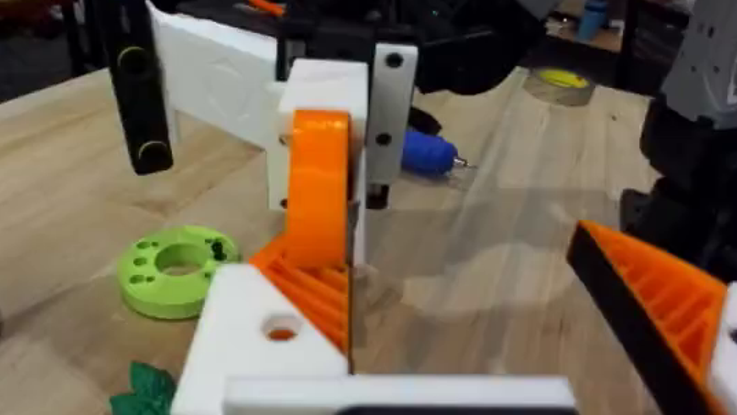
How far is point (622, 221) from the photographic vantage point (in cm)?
52.8

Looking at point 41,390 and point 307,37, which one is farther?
point 41,390

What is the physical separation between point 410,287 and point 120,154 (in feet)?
1.111

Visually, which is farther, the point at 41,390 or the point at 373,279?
the point at 373,279

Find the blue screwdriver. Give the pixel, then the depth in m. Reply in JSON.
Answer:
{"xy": [428, 153], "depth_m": 0.535}

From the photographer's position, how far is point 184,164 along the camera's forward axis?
0.519 meters

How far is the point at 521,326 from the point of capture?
1.286 ft

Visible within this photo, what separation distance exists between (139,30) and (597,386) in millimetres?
369

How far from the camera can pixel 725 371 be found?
0.084 m

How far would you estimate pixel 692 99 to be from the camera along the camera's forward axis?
38.0 cm

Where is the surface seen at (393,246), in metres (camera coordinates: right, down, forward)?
(0.023, 0.035, 0.452)

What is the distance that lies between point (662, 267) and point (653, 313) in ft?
0.045

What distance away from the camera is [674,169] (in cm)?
41.1

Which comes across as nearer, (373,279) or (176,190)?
(373,279)

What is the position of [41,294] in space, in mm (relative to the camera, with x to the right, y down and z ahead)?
(-236, 63, 352)

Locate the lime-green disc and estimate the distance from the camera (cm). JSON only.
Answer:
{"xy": [176, 268], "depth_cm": 38.8}

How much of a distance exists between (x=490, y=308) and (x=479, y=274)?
0.040m

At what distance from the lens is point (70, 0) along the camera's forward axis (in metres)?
1.365

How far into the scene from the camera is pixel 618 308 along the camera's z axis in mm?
113
